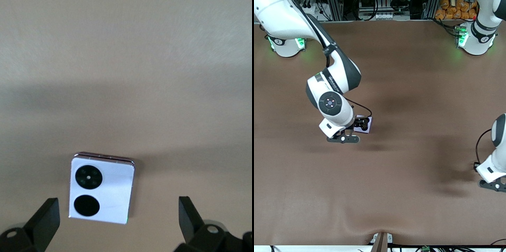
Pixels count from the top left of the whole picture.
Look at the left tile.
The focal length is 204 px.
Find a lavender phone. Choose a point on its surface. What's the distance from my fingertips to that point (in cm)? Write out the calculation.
Where the fingertips would meet: pixel (119, 200), depth ≈ 16.4 cm
Lavender phone: pixel (102, 187), depth ≈ 23.7 cm
Ahead = object depth − fingertip depth = 23.7 − 16.4 = 7.3 cm
Right of the fingertips ≈ -2.5 cm
Down from the fingertips ≈ 1.1 cm
Total distance = √(ahead² + right² + down²) = √(7.3² + (-2.5)² + 1.1²) = 7.8 cm
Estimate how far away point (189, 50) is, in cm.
20.9
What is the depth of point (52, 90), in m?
0.225
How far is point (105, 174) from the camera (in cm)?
23.3
